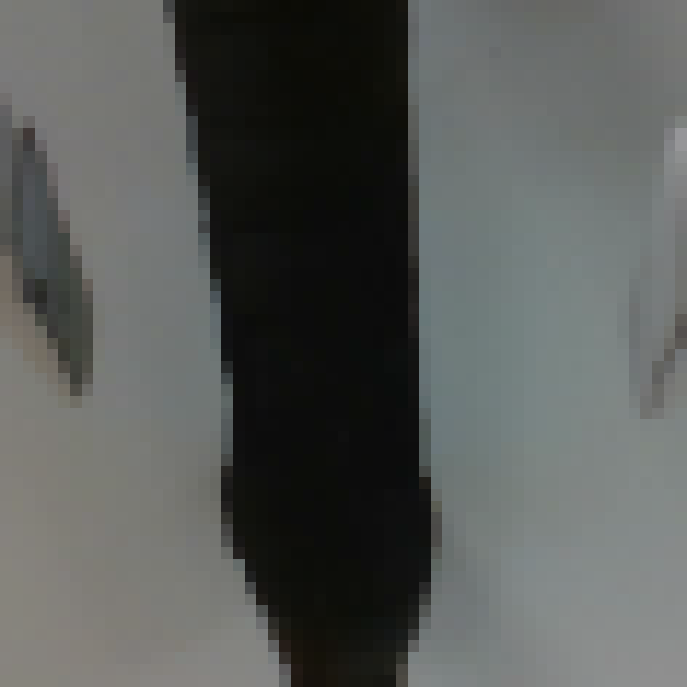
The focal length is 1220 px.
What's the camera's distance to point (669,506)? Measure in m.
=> Roughly 0.273 m.
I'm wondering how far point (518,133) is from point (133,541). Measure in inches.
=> I'd say 5.0 in.
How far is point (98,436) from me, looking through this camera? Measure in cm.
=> It's 27.4 cm away.
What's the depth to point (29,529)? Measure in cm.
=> Point (29,529) sits about 28.3 cm away.
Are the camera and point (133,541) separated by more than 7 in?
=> Yes
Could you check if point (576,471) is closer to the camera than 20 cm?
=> No
